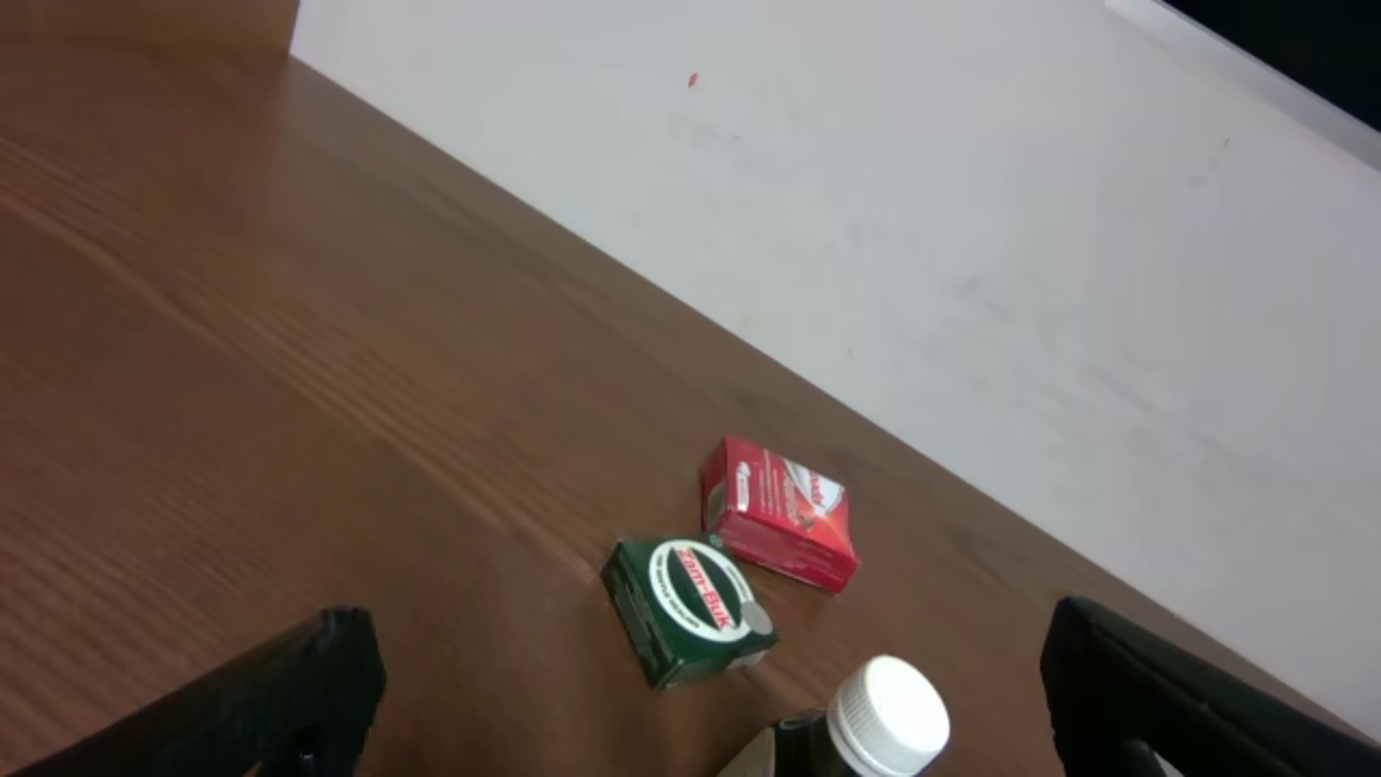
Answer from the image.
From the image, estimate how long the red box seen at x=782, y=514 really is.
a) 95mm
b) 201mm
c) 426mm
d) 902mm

a)

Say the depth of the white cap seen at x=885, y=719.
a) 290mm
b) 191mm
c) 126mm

b)

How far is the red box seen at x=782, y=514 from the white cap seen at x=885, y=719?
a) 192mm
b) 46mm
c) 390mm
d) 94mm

a)

